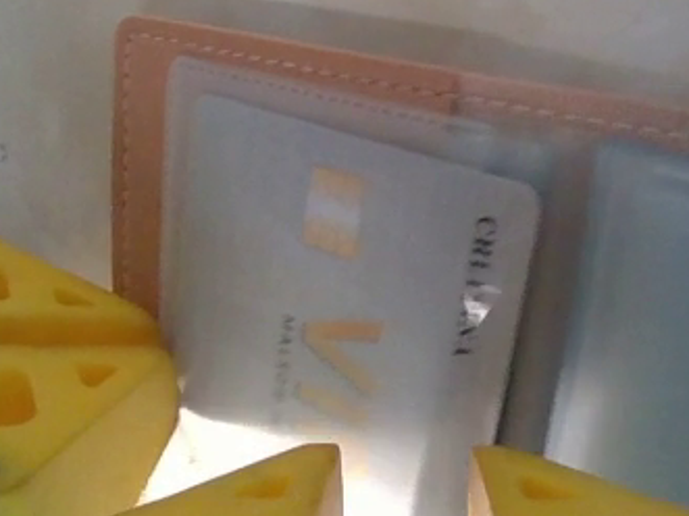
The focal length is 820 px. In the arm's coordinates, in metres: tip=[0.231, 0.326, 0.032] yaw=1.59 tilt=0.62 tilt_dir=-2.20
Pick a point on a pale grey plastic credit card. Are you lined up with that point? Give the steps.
Pale grey plastic credit card: pixel (363, 271)
Where the gripper would land if lowered vertically: (451, 450)
Error right in the image ≈ -0.013 m
Error up in the image ≈ 0.021 m
Image right, in the arm's axes = (cos(yaw), sin(yaw)) = (cos(1.59), sin(1.59)) = (-0.019, 1.000)
Image up, in the arm's axes = (-sin(yaw), cos(yaw)) = (-1.000, -0.019)
Move = error right × image right + error up × image up = -0.013 × (-0.019, 1.000) + 0.021 × (-1.000, -0.019) = (-0.021, -0.013) m
Target = tip + move = (0.231, 0.326) + (-0.021, -0.013) = (0.210, 0.313) m
Distance to move = √((-0.021)² + (-0.013)²) = 0.025 m
Lined up (within 0.02 m)? 0.025 ≥ 0.02, so no
